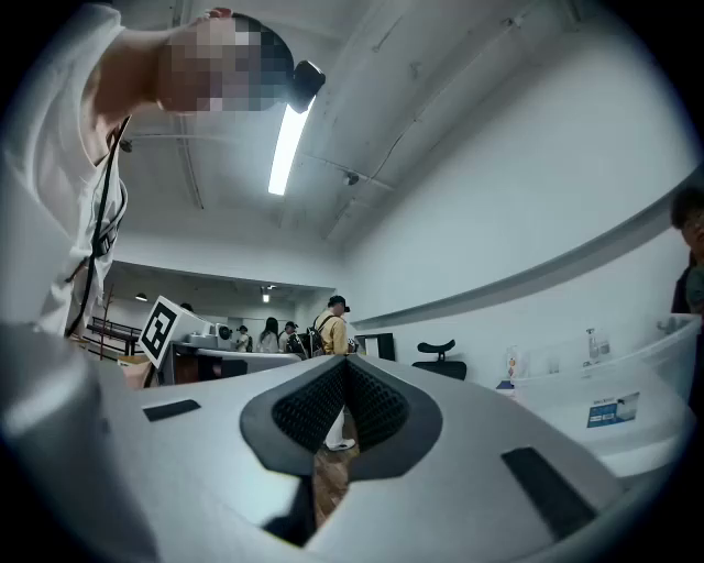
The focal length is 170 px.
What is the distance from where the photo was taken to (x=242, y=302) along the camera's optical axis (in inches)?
186.41

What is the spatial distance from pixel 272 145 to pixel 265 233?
1539 mm

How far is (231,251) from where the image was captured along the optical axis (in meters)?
2.456

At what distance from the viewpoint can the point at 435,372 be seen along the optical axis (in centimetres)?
121.5

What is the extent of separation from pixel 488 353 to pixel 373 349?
3.435 feet

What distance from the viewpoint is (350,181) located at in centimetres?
176.1

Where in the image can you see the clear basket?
(660, 341)

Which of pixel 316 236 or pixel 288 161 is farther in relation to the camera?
pixel 316 236

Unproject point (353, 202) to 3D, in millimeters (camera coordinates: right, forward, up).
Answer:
(56, 2281, 1049)

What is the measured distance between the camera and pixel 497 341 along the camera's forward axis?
3.288 feet

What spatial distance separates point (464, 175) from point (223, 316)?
6252mm

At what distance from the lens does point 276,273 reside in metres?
2.716

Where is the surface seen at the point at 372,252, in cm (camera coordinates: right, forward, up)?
(34.4, 250.4, 35.6)

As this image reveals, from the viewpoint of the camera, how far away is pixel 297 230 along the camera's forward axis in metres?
3.125

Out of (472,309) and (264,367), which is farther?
(472,309)

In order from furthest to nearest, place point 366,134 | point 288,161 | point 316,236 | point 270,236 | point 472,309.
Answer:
1. point 316,236
2. point 270,236
3. point 366,134
4. point 288,161
5. point 472,309

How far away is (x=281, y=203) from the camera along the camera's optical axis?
2.560m

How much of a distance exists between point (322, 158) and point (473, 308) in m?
2.272
